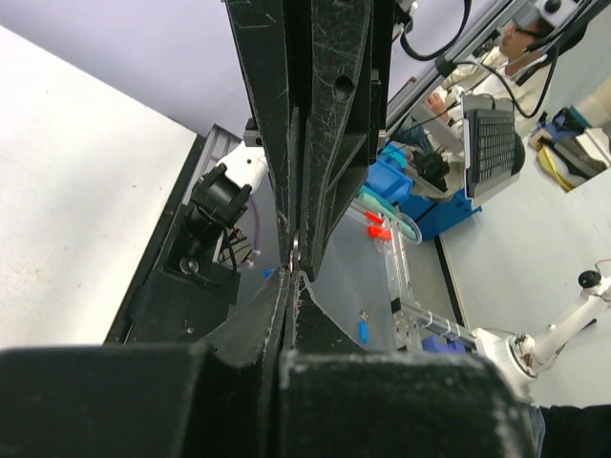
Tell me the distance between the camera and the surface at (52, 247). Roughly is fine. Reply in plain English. Roughly 490 mm.
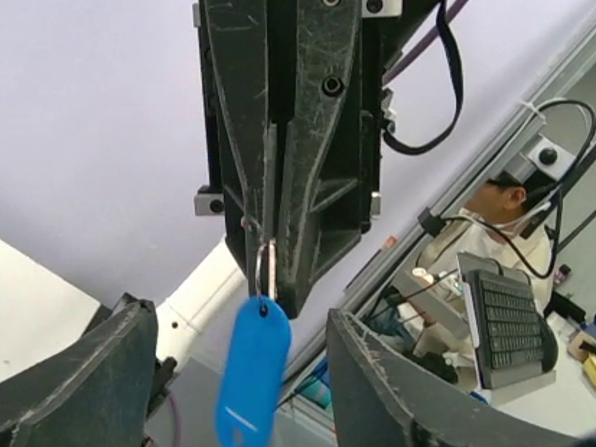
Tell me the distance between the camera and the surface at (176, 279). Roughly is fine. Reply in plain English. Roughly 889 mm.
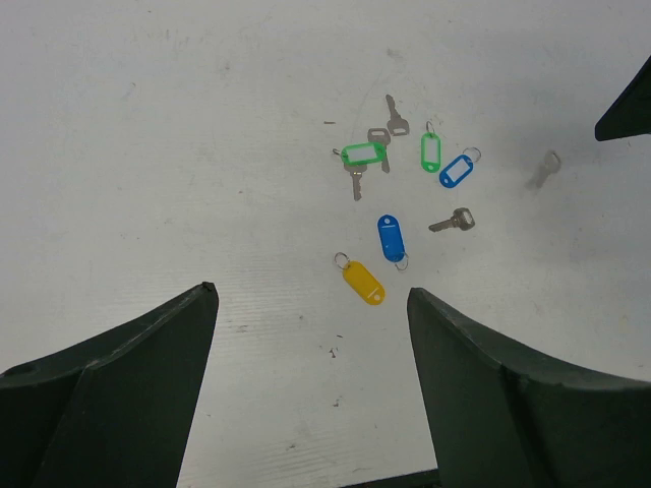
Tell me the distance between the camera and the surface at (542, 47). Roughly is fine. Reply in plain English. Roughly 514 mm.
